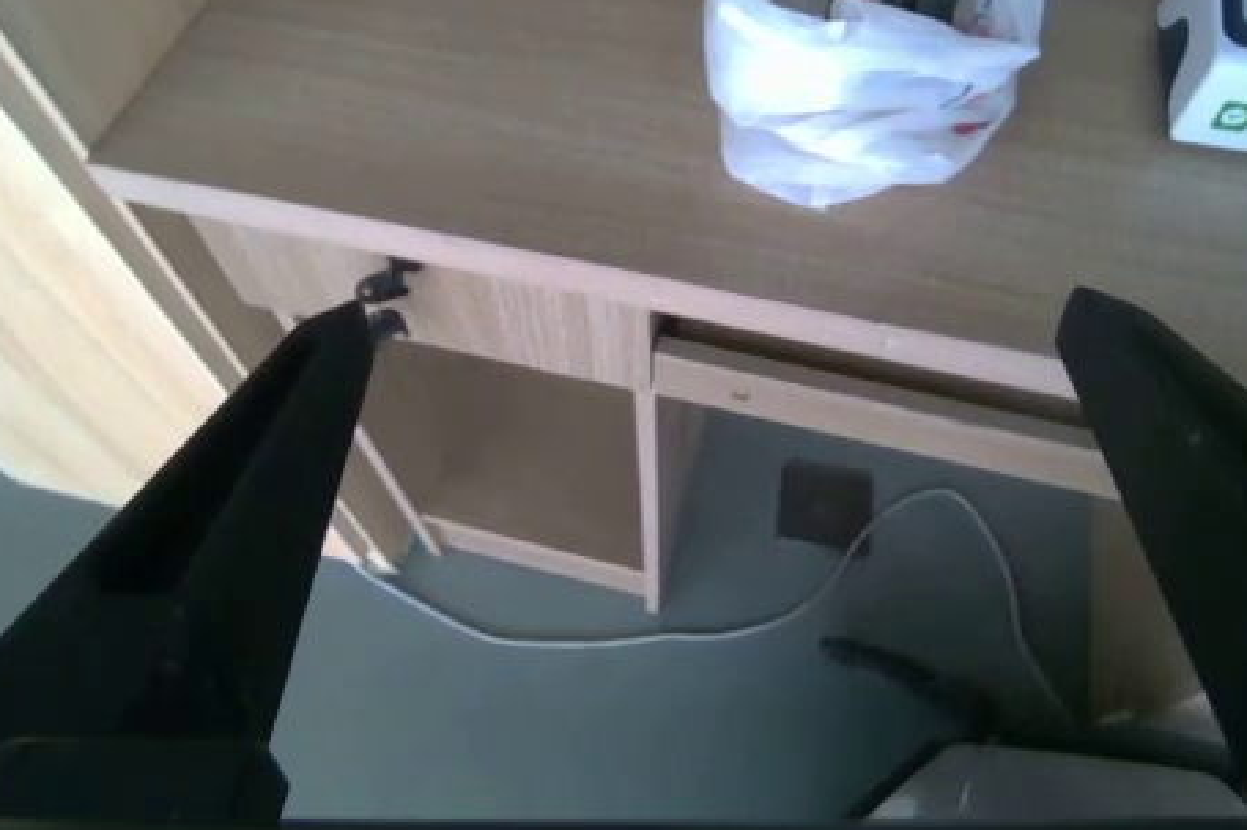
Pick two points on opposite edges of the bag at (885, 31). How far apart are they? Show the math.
Physical size ≈ 15.4 cm
Endpoints: (705, 31), (1040, 31)
Size in the image = 1040 − 705 = 335 px
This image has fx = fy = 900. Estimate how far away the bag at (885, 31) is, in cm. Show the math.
Depth = focal length × physical size ÷ size in the image = 900 × 15.4 ÷ 335 = 41.4 cm
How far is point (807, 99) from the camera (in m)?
0.40
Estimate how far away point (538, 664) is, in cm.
94.6
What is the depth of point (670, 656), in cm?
94.5
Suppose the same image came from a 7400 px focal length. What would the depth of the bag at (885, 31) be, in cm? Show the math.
Depth = focal length × physical size ÷ size in the image = 7400 × 15.4 ÷ 335 = 340.2 cm
